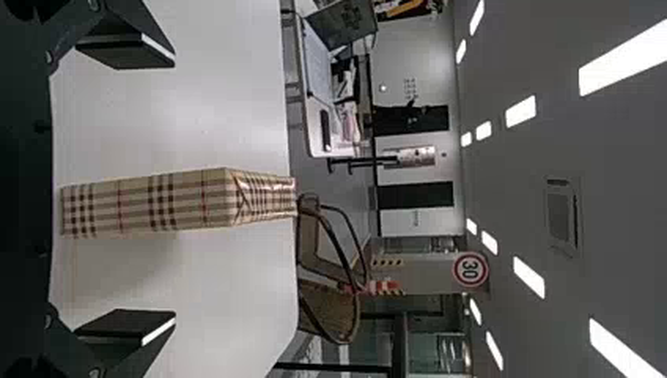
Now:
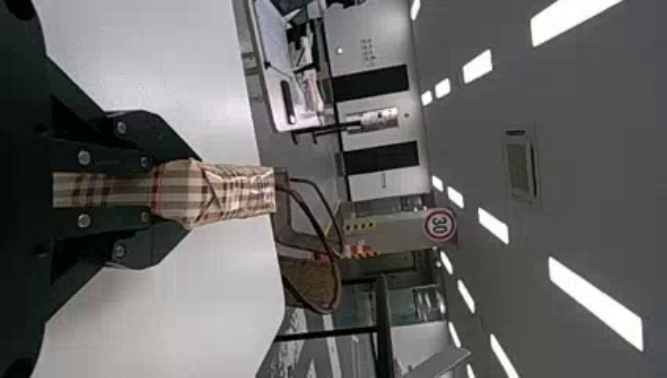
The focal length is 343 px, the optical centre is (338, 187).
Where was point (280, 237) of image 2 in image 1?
[304, 260]
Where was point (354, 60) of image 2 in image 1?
[396, 98]
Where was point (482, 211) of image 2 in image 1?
[517, 260]
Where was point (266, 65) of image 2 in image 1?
[308, 94]
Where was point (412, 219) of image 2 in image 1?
[442, 261]
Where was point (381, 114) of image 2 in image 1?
[418, 151]
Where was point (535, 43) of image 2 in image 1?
[583, 93]
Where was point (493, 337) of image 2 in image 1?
out of view
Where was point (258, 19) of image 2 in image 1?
[306, 52]
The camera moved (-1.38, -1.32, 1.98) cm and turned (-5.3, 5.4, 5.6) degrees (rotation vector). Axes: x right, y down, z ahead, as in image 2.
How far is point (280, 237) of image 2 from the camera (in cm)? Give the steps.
In image 1: (304, 260)
Lens distortion: small
Without the rotation = (304, 260) rotated by (5.3, -5.4, -5.6) degrees = (278, 233)
Parallax in y = 233 - 237 = -4 px, too small to triangulate
Depth by eye ≈ 189.5 cm
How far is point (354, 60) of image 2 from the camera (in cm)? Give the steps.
In image 1: (396, 98)
Lens distortion: small
Without the rotation = (396, 98) rotated by (5.3, -5.4, -5.6) degrees = (354, 61)
Parallax in y = 61 - 60 = 1 px, too small to triangulate
Depth by eye ≈ 994.1 cm
